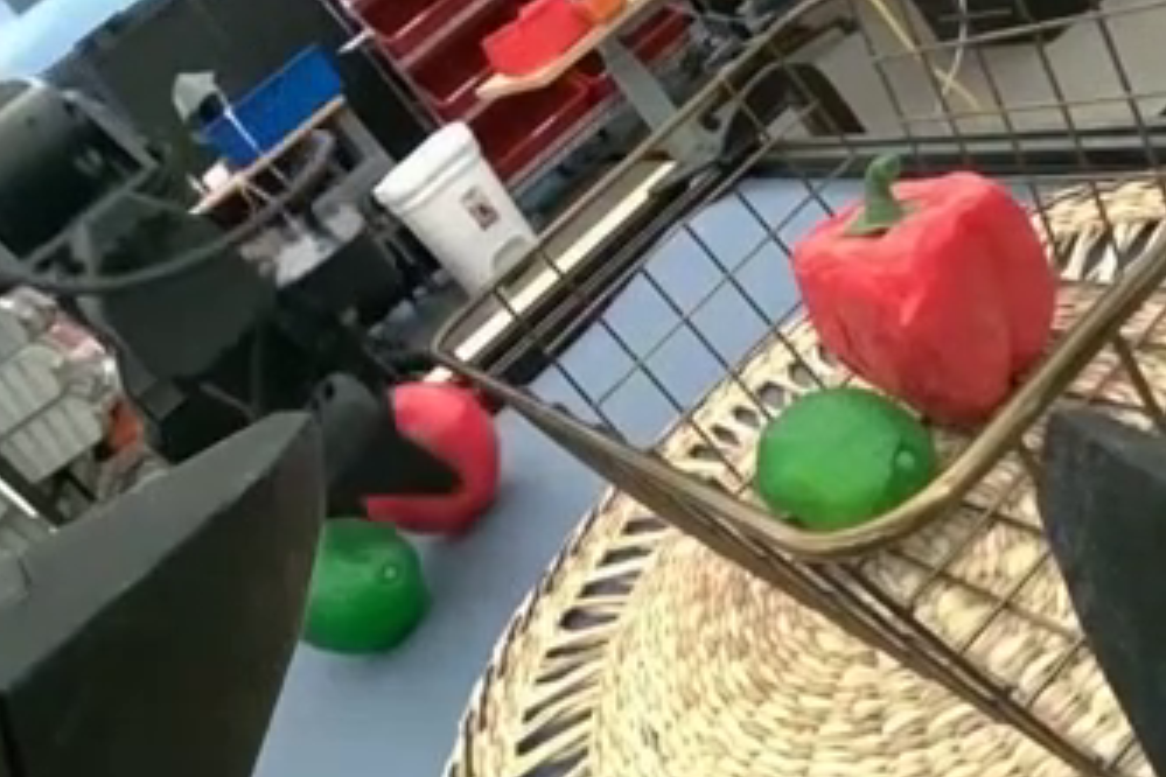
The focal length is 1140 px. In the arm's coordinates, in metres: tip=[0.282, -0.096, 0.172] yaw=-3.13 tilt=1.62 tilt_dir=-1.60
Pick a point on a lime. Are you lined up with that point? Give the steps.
Lime: pixel (845, 460)
Where the gripper would land if lowered straight down: below the image
Error right in the image ≈ -0.008 m
Error up in the image ≈ 0.206 m
Image right, in the arm's axes = (cos(yaw), sin(yaw)) = (cos(-3.13), sin(-3.13)) = (-1.000, -0.012)
Image up, in the arm's axes = (-sin(yaw), cos(yaw)) = (0.012, -1.000)
Move = error right × image right + error up × image up = -0.008 × (-1.000, -0.012) + 0.206 × (0.012, -1.000) = (0.010, -0.206) m
New position = tip + move = (0.282, -0.096) + (0.010, -0.206) = (0.292, -0.302) m
Length of the move = √(0.010² + (-0.206)²) = 0.206 m
Lined up (within 0.02 m)? 0.206 ≥ 0.02, so no
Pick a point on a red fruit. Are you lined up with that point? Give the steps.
Red fruit: pixel (922, 292)
Where the gripper would land if lowered straight down: below the image
Error right in the image ≈ 0.041 m
Error up in the image ≈ 0.238 m
Image right, in the arm's axes = (cos(yaw), sin(yaw)) = (cos(-3.13), sin(-3.13)) = (-1.000, -0.012)
Image up, in the arm's axes = (-sin(yaw), cos(yaw)) = (0.012, -1.000)
Move = error right × image right + error up × image up = 0.041 × (-1.000, -0.012) + 0.238 × (0.012, -1.000) = (-0.038, -0.238) m
New position = tip + move = (0.282, -0.096) + (-0.038, -0.238) = (0.244, -0.334) m
Length of the move = √((-0.038)² + (-0.238)²) = 0.241 m
Lined up (within 0.02 m)? 0.241 ≥ 0.02, so no
